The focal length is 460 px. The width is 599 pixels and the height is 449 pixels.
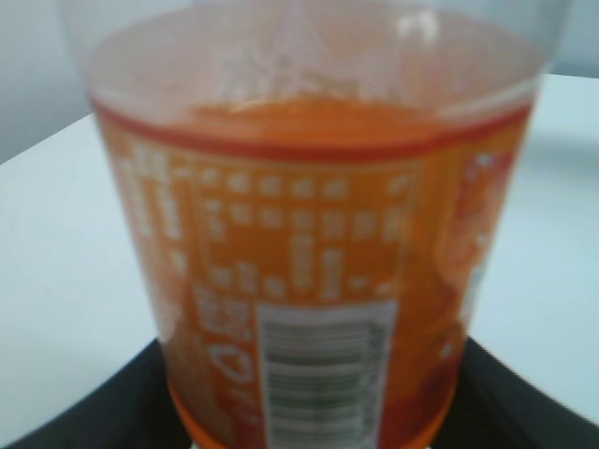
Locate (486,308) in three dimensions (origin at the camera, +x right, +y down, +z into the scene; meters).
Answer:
(0.096, 0.051, 0.239)

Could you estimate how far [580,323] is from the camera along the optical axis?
0.755ft

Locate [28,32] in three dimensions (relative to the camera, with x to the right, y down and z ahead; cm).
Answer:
(-25.8, -16.9, 44.2)

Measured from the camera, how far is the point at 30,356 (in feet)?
0.732

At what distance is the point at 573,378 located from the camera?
0.205 meters

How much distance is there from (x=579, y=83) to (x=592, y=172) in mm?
183

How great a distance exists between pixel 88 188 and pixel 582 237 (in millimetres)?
336

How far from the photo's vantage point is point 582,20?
0.482m

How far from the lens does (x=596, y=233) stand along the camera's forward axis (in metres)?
0.285

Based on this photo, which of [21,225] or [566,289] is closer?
[566,289]

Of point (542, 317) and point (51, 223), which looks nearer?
point (542, 317)

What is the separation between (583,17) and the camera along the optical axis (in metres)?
0.480

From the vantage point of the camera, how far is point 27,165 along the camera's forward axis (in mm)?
375

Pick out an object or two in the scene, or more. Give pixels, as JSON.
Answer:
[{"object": "bottle", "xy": [314, 234]}]

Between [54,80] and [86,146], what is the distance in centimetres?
12.5

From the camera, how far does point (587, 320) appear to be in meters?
0.231

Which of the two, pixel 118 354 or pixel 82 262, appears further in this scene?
pixel 82 262

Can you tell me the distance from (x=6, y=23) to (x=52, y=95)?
7.5 centimetres
